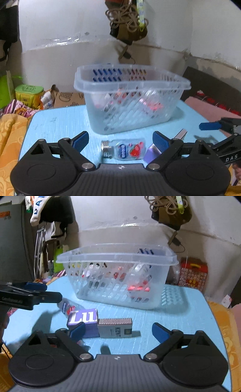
Between the small bottle at 123,149 and the blue table at 60,120, which is nearer the lens?
Answer: That's the small bottle.
How far is point 85,130 from me, looking through this camera in cm?
Answer: Around 26.2cm.
Which object has the greater depth, point 61,122 or point 141,32?
Answer: It would be point 141,32.
How far from the camera would you say point 164,68 is in cm?
Answer: Close to 113.0cm.
For point 158,141 and point 92,78, which is farther from the camera?
Answer: That would be point 92,78.
